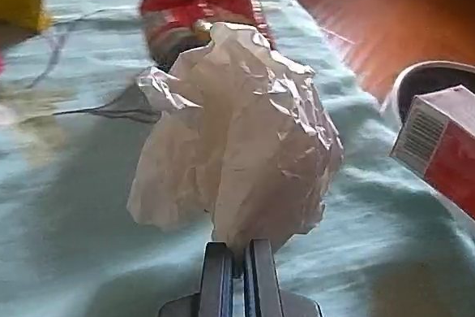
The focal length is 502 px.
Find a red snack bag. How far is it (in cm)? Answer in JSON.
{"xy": [192, 1], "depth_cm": 24.1}
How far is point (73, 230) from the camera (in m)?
0.182
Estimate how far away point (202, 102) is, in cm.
13.6
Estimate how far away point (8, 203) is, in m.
0.184
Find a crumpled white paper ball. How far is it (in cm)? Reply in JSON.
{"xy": [241, 136], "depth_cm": 12.9}
